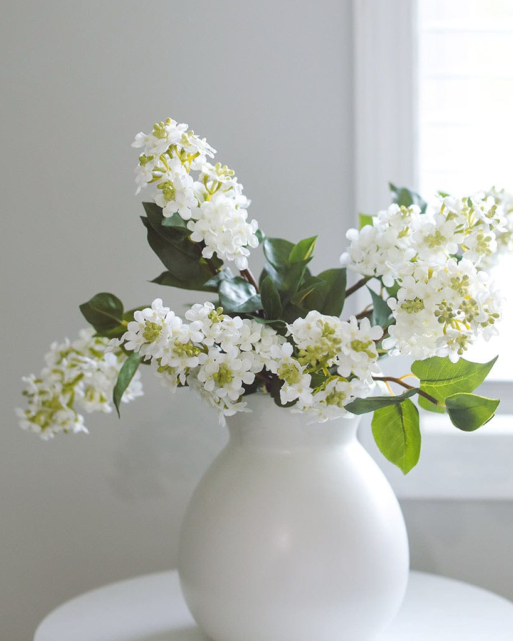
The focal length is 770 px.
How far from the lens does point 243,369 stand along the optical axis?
702 mm

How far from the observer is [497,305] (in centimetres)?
66

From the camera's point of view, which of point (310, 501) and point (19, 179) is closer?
point (310, 501)

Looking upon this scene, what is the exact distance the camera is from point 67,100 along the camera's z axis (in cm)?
124

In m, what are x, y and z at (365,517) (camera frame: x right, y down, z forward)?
(0.11, 0.20, 0.79)

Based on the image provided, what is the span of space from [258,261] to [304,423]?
1.48ft

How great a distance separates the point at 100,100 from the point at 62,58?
9 cm

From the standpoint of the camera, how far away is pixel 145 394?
1.24 meters

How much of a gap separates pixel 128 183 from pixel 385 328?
0.60 meters

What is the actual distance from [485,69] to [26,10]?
2.42ft

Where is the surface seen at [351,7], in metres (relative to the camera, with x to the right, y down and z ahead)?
(0.15, -0.48, 1.18)

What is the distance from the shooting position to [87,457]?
126 centimetres

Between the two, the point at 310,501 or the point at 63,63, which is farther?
the point at 63,63

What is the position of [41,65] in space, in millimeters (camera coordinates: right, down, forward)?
(-344, -407, 1240)

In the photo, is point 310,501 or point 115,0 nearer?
point 310,501

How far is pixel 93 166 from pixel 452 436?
2.33 feet

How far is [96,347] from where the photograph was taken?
940 millimetres

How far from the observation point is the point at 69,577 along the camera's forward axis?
1273mm

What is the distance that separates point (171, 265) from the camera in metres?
0.80

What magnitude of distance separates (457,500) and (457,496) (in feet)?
0.06

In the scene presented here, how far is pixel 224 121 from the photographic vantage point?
121 cm
